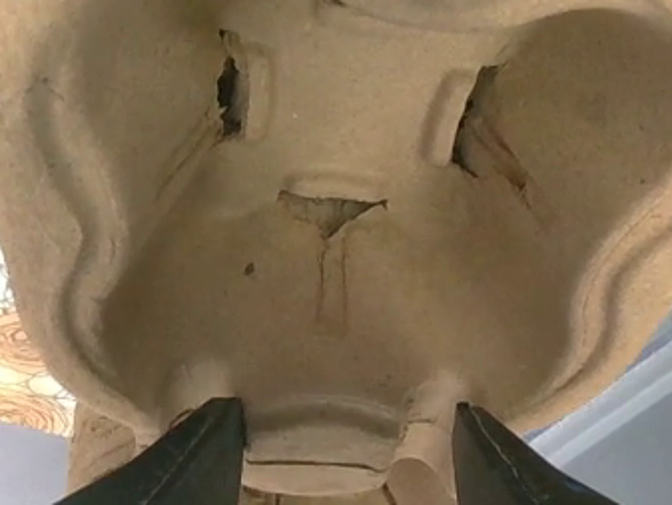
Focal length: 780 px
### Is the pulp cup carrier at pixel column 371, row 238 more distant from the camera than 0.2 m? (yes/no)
No

